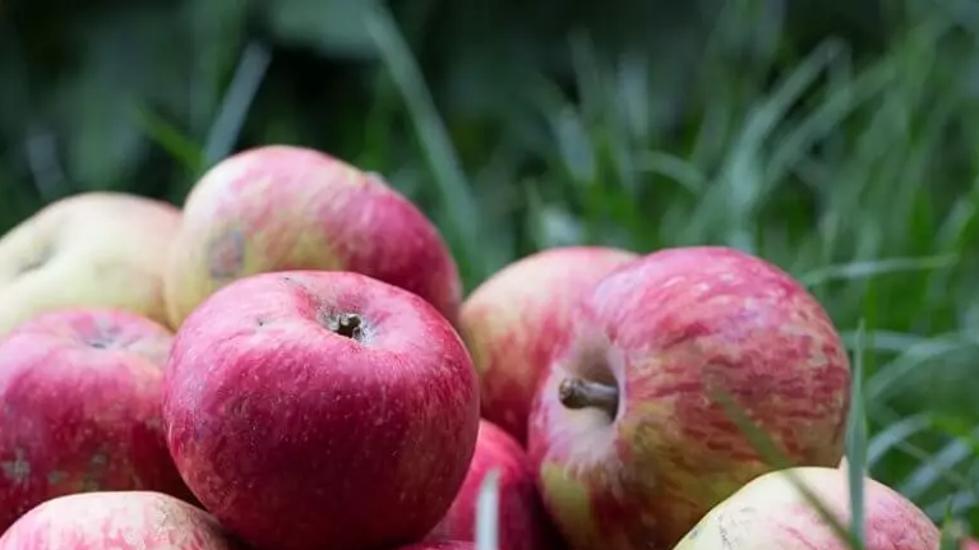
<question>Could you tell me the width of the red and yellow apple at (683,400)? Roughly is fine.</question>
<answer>74 millimeters.</answer>
